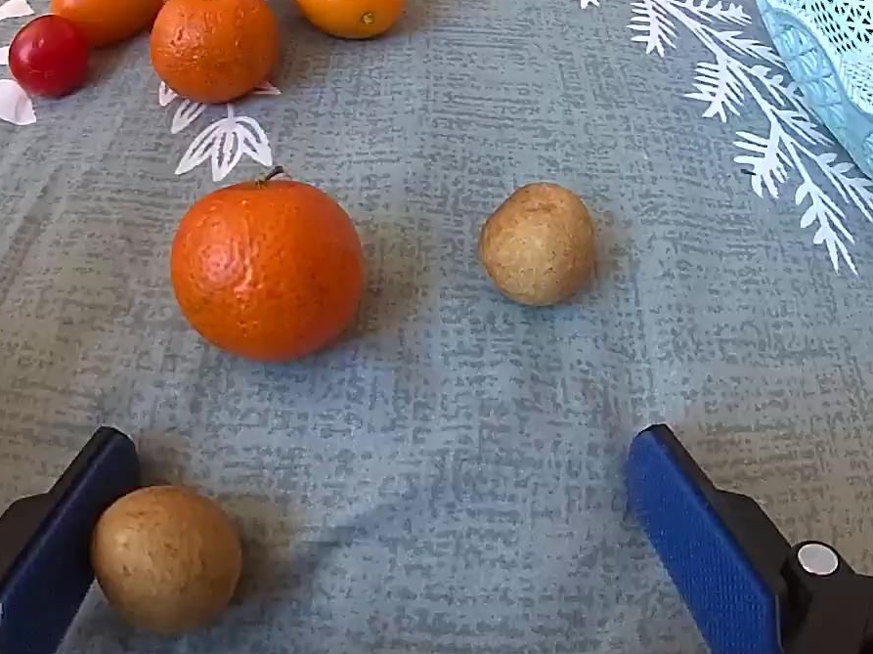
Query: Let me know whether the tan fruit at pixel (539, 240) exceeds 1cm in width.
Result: yes
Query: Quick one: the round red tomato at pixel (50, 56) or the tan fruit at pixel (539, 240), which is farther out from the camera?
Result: the round red tomato
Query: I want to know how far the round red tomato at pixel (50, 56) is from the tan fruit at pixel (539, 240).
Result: about 16.4cm
